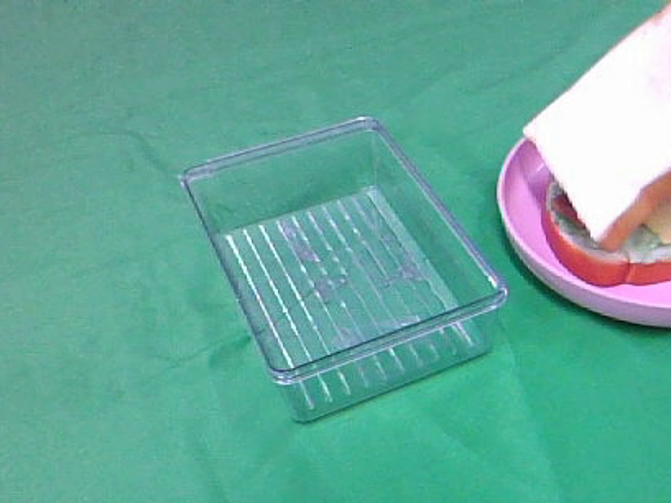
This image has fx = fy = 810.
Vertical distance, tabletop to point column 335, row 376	0.03 metres
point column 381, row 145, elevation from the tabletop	0.04 metres
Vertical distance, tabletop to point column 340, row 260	0.00 metres
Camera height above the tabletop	0.36 metres
